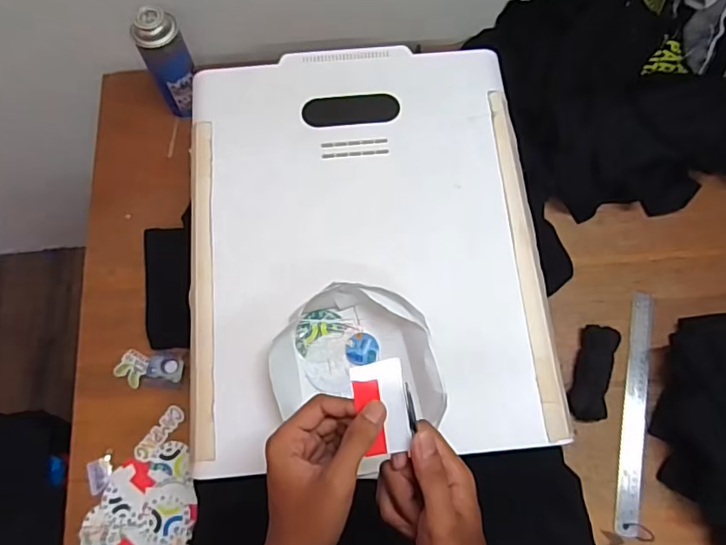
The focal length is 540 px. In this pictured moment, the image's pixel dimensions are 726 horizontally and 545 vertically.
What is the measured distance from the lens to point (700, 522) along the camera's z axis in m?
0.672

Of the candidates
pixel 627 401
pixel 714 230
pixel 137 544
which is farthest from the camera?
pixel 714 230

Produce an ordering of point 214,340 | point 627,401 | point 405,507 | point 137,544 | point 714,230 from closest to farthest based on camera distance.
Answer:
point 405,507 < point 214,340 < point 137,544 < point 627,401 < point 714,230

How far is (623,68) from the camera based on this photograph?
799mm

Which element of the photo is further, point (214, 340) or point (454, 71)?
point (454, 71)

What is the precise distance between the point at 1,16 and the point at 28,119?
28.3cm

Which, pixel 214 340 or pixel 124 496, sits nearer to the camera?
pixel 214 340

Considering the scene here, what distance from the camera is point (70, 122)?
5.632ft

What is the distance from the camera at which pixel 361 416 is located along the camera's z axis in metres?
0.392

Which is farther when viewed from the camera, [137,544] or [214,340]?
[137,544]

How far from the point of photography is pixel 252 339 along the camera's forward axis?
23.13 inches

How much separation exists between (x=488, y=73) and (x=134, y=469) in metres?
0.692

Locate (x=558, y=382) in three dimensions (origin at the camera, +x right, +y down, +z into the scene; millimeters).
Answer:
(213, 120, 587)

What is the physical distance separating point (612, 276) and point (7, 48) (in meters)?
1.695

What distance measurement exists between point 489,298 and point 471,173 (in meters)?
0.158

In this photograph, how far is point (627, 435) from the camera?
2.381ft

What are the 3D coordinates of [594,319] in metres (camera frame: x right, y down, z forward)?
(0.334, 0.068, 0.775)

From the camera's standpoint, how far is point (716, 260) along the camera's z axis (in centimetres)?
81.9

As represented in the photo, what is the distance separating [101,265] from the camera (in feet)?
2.490

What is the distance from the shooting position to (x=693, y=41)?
2.629 feet

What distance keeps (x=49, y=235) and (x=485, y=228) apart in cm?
156.5

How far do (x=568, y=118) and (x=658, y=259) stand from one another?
0.829 feet

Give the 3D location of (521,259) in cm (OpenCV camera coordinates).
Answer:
(18.4, -1.5, 62.3)
